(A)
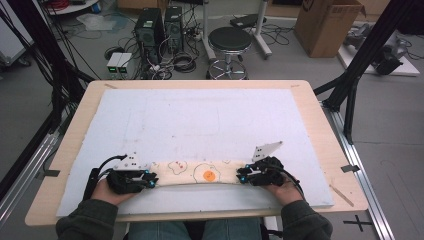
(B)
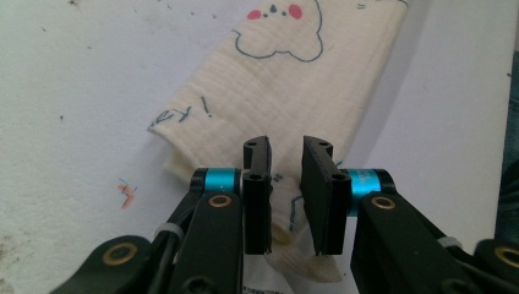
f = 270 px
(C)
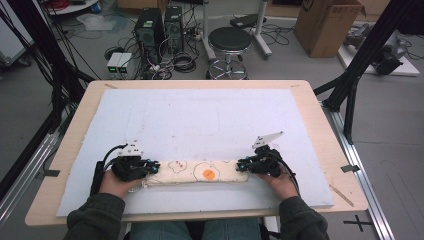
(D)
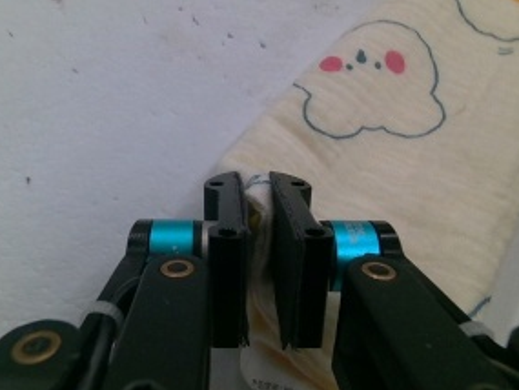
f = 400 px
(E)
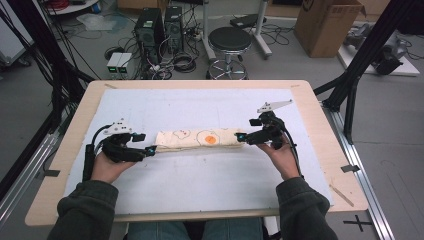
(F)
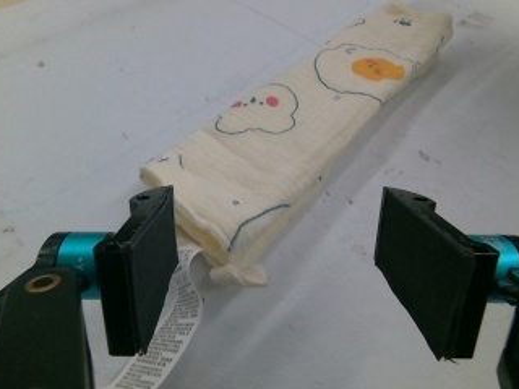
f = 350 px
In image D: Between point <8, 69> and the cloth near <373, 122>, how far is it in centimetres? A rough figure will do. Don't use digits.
Thirteen centimetres.

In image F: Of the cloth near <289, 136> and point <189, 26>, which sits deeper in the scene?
Point <189, 26>.

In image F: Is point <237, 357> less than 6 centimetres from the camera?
No.

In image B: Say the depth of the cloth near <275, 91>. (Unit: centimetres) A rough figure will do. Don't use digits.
Fourteen centimetres.

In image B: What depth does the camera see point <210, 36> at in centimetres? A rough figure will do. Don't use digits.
Sixteen centimetres.

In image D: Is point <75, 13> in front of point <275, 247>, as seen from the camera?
No.

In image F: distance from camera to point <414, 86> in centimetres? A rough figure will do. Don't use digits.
Thirty centimetres.

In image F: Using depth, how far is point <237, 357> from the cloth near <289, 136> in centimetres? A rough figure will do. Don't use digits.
Twelve centimetres.

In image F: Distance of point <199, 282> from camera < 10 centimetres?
No.

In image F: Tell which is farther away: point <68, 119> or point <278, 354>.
Point <68, 119>.

